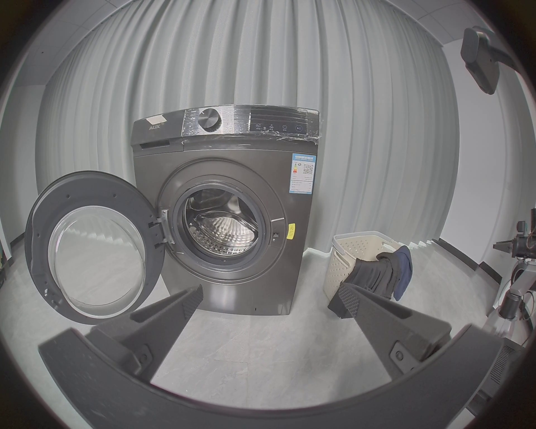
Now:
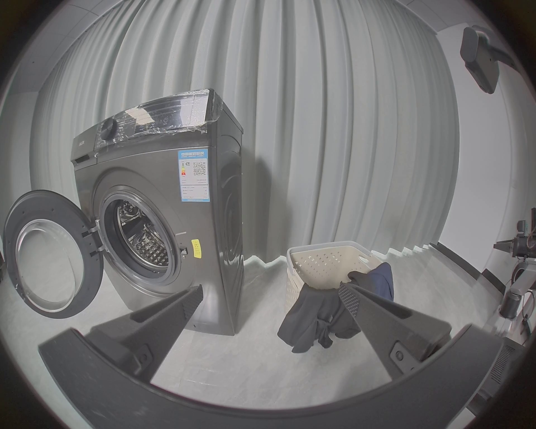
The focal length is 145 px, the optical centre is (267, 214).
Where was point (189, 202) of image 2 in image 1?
[295, 193]
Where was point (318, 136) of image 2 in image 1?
[348, 144]
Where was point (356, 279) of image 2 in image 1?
[387, 257]
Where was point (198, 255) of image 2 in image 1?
[291, 237]
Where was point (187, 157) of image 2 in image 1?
[300, 159]
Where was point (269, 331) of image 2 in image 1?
[316, 308]
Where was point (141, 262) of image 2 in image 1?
[206, 252]
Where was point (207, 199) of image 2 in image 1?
[309, 192]
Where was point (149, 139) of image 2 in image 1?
[265, 138]
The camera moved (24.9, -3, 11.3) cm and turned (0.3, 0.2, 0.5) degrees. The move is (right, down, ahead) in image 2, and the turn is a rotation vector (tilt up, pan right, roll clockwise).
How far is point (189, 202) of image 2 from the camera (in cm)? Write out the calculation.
In image 1: (295, 193)
Lens distortion: too large to triangulate
Depth ≈ 29.6 cm
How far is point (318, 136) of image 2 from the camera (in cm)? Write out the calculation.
In image 1: (348, 144)
Lens distortion: too large to triangulate
Depth ≈ 71.8 cm
